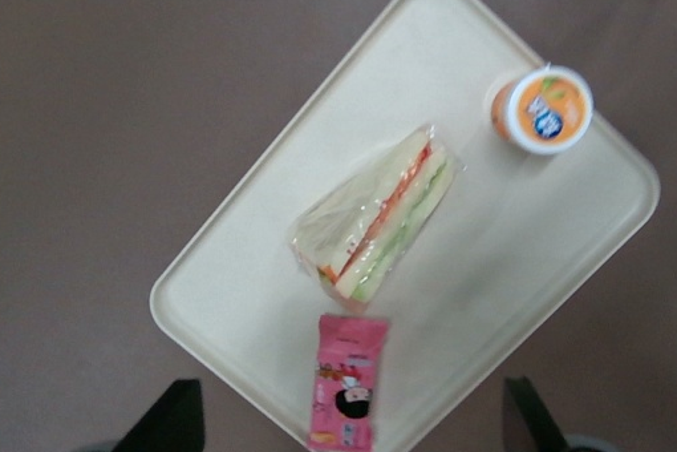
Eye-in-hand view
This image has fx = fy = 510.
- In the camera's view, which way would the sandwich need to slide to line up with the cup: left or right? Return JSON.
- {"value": "right"}
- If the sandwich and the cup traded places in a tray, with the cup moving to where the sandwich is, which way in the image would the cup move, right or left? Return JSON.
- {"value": "left"}
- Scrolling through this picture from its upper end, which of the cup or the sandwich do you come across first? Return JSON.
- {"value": "the cup"}
